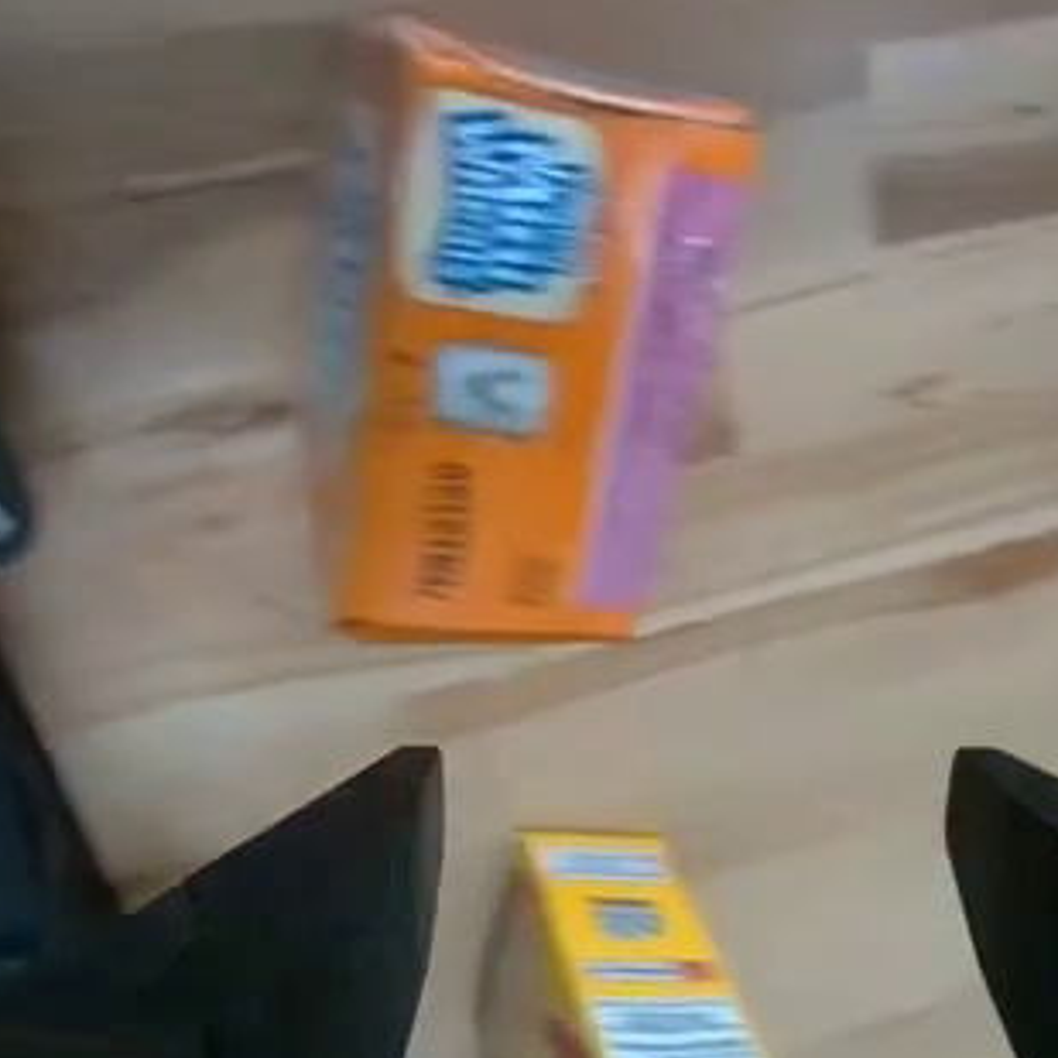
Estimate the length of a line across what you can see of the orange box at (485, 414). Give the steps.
Physical span ≈ 6.7 cm
Edges: (433, 637), (565, 73)
Span in pixels = sqrt((565 - 433)^2 + (637 - 73)^2) = 579 px
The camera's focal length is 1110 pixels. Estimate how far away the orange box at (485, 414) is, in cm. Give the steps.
Distance from the camera = focal length * physical span / span in pixels = 1110 * 6.7 / 579 = 12.8 cm
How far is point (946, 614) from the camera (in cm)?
32.0
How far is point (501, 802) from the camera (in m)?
0.312
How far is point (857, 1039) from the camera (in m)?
0.396
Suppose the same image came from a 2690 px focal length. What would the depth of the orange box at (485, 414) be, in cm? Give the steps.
Distance from the camera = focal length * physical span / span in pixels = 2690 * 6.7 / 579 = 31.1 cm
